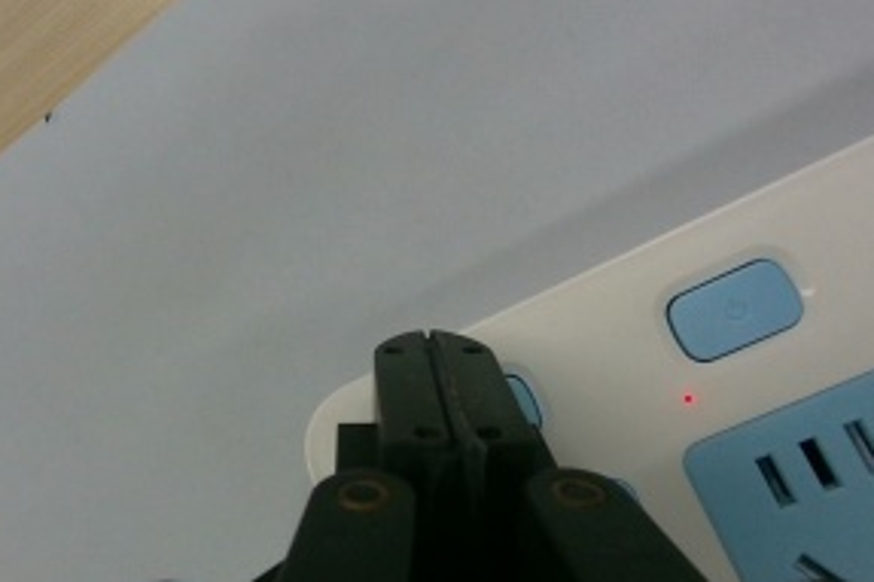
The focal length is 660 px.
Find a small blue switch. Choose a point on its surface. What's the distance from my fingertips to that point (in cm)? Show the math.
Where the fingertips would meet: pixel (430, 385), depth ≈ 11.4 cm
Small blue switch: pixel (732, 312), depth ≈ 10.0 cm
Ahead = object depth − fingertip depth = 10.0 − 11.4 = -1.4 cm
Right of the fingertips ≈ 4.5 cm
Down from the fingertips ≈ -1.2 cm
Total distance = √(ahead² + right² + down²) = √((-1.4)² + 4.5² + (-1.2)²) = 4.9 cm
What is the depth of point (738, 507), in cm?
9.7
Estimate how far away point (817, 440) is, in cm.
9.5
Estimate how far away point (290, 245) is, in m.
0.16
